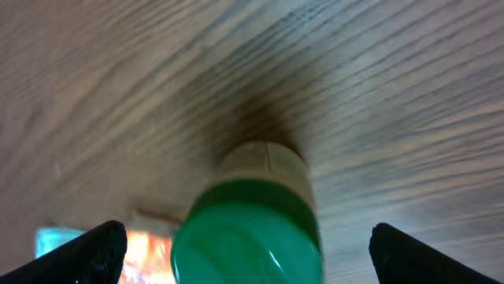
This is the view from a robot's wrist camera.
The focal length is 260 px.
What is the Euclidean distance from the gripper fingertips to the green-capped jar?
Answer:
0.006 m
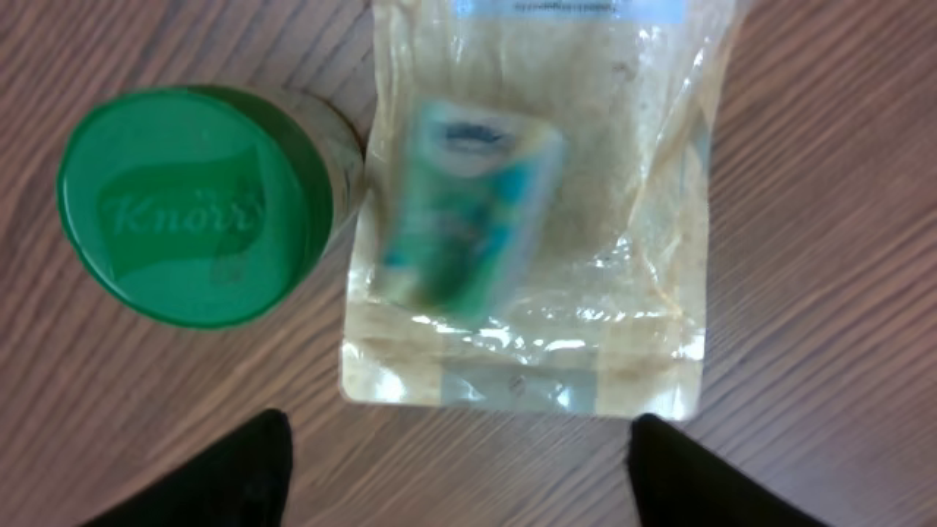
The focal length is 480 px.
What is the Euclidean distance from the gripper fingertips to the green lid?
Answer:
0.091 m
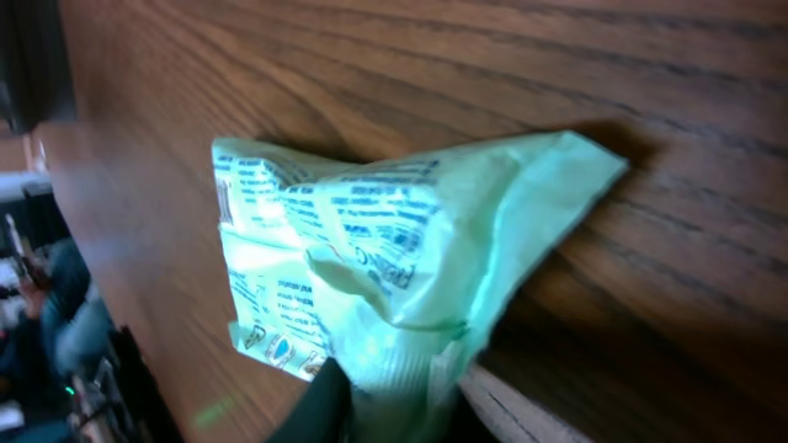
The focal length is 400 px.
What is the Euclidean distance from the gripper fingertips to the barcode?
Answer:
0.080 m
